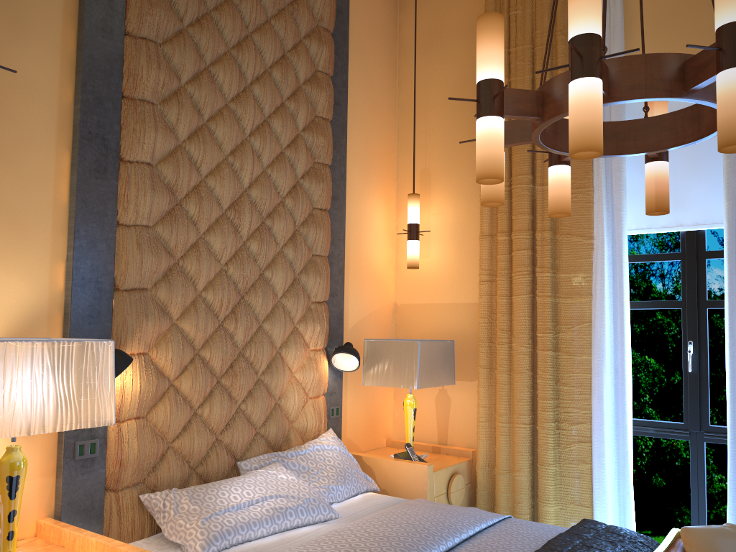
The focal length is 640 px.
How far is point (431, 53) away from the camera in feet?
15.7

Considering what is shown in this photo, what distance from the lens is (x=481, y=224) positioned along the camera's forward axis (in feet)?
13.9

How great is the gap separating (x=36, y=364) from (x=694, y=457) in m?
3.61

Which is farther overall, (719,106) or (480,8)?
(480,8)

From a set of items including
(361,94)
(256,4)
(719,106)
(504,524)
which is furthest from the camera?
(361,94)

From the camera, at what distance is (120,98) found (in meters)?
2.88

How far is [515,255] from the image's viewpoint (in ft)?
13.3

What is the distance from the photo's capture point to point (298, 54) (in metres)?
3.84

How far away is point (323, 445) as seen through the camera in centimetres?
368

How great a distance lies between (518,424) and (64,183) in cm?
287

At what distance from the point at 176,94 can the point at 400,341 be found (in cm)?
192

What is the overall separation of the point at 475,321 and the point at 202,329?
2017 mm

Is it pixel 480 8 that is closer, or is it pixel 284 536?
pixel 284 536

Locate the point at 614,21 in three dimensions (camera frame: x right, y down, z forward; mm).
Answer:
(1518, -1649, 3929)

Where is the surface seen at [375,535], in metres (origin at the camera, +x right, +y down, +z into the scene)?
(0.03, 1.04, 2.68)

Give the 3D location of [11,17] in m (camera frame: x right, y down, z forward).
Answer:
(-1.43, -1.09, 2.55)

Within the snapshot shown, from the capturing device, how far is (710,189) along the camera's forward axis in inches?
151

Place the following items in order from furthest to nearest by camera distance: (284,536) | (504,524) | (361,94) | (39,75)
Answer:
(361,94), (504,524), (284,536), (39,75)

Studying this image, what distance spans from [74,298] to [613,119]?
3.17 metres

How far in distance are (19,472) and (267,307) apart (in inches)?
64.6

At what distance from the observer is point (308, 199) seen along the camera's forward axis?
3.89 m

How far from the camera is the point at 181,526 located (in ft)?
8.88
